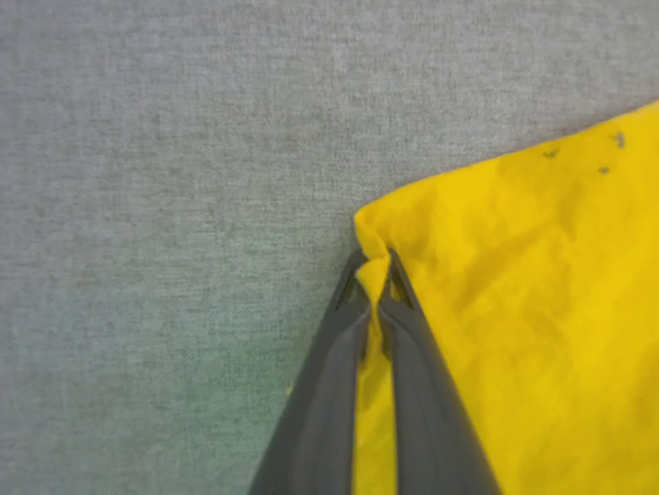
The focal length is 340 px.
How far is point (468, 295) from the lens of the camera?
3.47 inches

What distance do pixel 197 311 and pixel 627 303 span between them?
0.124 metres

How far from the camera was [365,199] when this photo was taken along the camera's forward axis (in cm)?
9.0

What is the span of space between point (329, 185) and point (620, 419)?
113 millimetres

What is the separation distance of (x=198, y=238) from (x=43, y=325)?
5.3 centimetres

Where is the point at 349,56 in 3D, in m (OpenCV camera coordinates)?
(0.005, -0.051, 0.086)

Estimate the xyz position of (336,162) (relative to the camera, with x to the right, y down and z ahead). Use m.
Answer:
(0.002, -0.023, 0.090)

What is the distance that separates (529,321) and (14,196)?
147 mm

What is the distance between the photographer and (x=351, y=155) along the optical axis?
3.51 inches

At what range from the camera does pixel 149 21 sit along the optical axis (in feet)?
0.293

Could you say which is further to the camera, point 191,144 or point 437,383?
point 191,144

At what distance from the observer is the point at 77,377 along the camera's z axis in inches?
4.02

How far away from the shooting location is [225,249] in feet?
0.309

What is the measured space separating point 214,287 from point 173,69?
59 millimetres

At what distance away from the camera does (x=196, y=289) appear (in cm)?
9.6

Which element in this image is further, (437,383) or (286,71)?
(286,71)

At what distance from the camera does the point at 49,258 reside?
98 mm

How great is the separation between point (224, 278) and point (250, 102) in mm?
48

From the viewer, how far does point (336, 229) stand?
9.2cm

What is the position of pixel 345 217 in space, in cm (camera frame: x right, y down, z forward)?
(0.4, -0.8, 9.1)

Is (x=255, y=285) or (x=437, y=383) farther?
(x=255, y=285)
